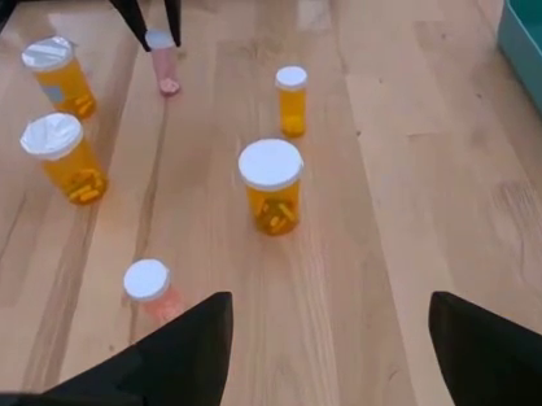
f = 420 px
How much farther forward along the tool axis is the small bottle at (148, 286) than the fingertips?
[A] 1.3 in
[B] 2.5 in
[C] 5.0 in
C

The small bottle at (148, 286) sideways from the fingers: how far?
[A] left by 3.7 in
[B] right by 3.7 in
A

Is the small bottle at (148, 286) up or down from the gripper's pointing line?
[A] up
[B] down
B

